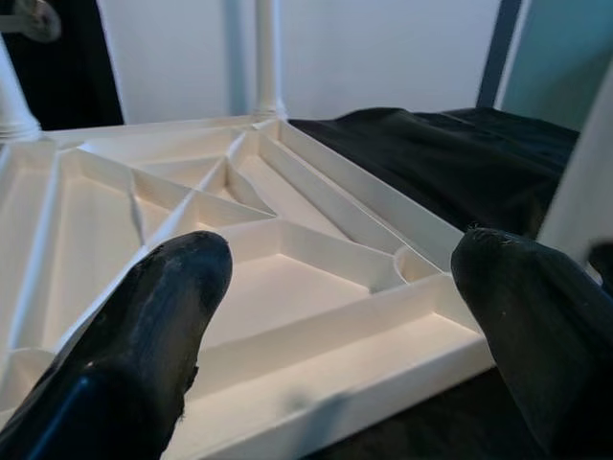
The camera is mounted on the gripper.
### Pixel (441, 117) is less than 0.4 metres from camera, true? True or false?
False

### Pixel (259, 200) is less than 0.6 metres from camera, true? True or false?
True

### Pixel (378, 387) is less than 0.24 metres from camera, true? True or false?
True

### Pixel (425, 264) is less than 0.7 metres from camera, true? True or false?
True

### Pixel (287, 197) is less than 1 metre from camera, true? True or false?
True

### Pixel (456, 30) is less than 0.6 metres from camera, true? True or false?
False

